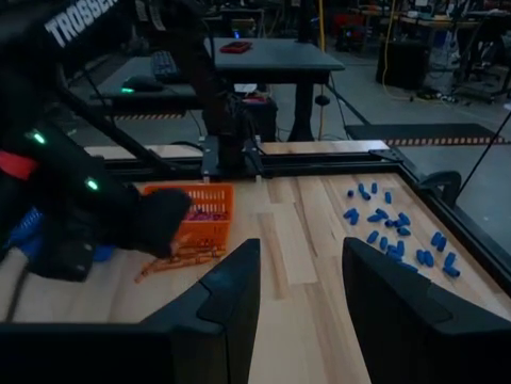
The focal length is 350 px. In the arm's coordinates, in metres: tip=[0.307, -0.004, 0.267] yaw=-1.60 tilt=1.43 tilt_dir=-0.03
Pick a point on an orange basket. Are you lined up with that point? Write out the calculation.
Orange basket: pixel (201, 236)
Where the gripper would land, going straight down: below the image
Error right in the image ~ -0.101 m
Error up in the image ~ 0.340 m
Image right, in the arm's axes = (cos(yaw), sin(yaw)) = (cos(-1.60), sin(-1.60)) = (-0.029, -1.000)
Image up, in the arm's axes = (-sin(yaw), cos(yaw)) = (1.000, -0.029)
Move = error right * image right + error up * image up = -0.101 * (-0.029, -1.000) + 0.340 * (1.000, -0.029) = (0.343, 0.091) m
Target = tip + move = (0.307, -0.004) + (0.343, 0.091) = (0.650, 0.087) m
Distance to move = sqrt(0.343**2 + 0.091**2) = 0.355 m
Lined up (within 0.02 m)? 0.355 >= 0.02, so no
